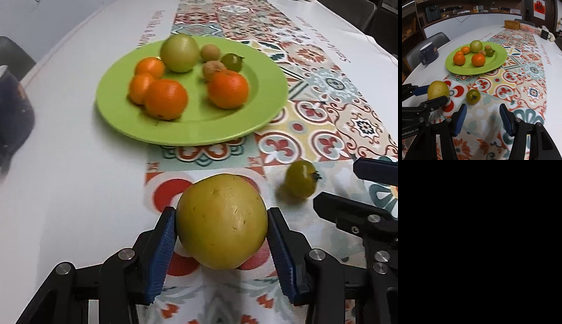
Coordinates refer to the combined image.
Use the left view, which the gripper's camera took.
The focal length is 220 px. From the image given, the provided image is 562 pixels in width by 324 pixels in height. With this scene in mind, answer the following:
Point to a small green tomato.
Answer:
(301, 184)

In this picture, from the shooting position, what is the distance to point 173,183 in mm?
179

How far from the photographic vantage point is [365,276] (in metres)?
0.058

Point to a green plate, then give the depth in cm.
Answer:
(260, 112), 20.0 cm

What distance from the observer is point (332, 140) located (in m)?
0.202

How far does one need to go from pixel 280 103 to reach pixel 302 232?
0.123m

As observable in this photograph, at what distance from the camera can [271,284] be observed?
0.128m

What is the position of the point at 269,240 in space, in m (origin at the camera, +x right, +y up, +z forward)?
(0.036, -0.041, 0.107)

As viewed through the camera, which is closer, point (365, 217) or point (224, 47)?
point (365, 217)

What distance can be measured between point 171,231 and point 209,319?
0.069m

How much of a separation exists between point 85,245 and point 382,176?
0.236 m

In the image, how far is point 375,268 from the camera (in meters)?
0.056

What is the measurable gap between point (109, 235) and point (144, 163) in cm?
6.9

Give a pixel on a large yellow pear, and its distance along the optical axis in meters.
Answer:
(222, 221), 0.095 meters

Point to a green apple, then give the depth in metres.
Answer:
(179, 52), 0.237 metres

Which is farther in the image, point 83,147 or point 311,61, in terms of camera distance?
point 311,61

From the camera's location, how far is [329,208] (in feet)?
0.401

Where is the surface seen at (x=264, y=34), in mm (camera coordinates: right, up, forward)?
(123, 245, 368)

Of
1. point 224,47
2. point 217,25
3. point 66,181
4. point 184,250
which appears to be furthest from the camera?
point 217,25

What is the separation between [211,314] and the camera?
0.119m

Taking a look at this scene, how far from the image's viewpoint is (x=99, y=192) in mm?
174
